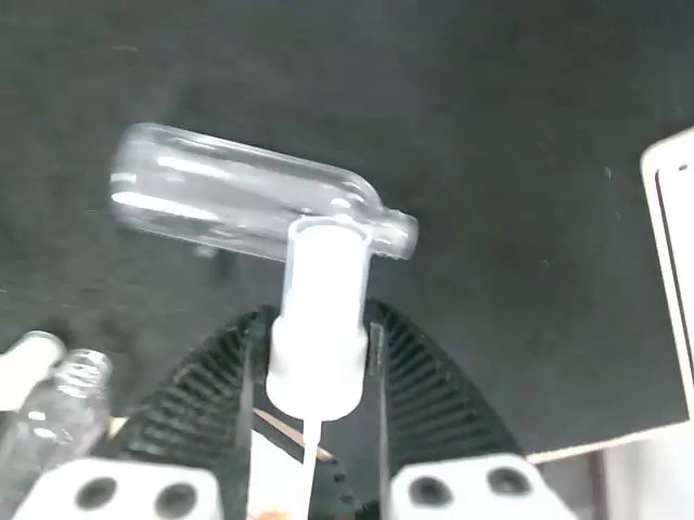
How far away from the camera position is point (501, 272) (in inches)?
9.04

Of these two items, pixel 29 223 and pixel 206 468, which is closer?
pixel 206 468

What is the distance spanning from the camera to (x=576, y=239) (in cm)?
22.3

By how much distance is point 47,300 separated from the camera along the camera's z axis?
24.0 centimetres

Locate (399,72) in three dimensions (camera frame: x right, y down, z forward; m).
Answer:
(0.023, -0.073, 0.196)

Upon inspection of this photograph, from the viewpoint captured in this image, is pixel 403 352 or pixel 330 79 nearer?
pixel 403 352

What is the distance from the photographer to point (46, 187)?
218mm

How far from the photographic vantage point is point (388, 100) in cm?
20.0

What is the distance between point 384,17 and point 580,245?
13.1cm

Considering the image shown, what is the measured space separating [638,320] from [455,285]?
9.1cm

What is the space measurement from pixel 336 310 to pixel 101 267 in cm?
16.0

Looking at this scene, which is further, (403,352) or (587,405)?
(587,405)

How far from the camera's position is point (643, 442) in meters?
0.261

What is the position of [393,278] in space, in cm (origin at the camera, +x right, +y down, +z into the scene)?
(2.5, 1.1, 23.2)

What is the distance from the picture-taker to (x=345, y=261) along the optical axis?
0.117 metres

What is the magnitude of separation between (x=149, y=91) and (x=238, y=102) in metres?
0.036

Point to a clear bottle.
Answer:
[243,196]

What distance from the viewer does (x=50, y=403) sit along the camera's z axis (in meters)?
0.239
